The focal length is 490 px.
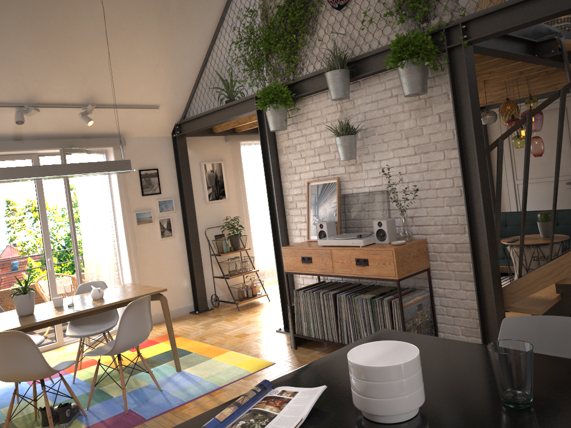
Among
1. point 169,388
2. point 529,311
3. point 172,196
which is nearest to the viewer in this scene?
point 529,311

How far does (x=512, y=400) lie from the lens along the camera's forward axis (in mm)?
1175

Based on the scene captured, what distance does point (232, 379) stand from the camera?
4.01m

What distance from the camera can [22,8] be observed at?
4.37m

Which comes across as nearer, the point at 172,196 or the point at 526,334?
the point at 526,334

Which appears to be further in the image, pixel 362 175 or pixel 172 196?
pixel 172 196

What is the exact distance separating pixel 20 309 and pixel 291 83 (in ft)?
9.96

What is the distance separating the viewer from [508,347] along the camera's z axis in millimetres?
1248

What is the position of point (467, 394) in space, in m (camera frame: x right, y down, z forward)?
(0.47, 0.52, 1.28)

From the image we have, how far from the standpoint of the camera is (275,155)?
5.15 metres

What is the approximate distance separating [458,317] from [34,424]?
10.7 feet

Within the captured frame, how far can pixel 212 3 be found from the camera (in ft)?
17.7

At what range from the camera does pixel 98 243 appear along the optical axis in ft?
18.8

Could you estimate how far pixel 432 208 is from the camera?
3.87 m

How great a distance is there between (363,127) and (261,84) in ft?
3.82

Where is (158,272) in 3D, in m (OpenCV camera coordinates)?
(-1.63, 1.02, 6.33)

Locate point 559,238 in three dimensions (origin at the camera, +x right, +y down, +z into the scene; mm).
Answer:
(2871, 480, 5176)

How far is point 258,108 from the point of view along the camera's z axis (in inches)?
204

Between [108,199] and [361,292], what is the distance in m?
3.39

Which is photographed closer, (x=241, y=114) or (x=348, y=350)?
(x=348, y=350)

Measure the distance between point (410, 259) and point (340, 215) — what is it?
1004 mm

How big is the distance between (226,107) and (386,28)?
7.25 feet

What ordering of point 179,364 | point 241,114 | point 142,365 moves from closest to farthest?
point 179,364, point 142,365, point 241,114
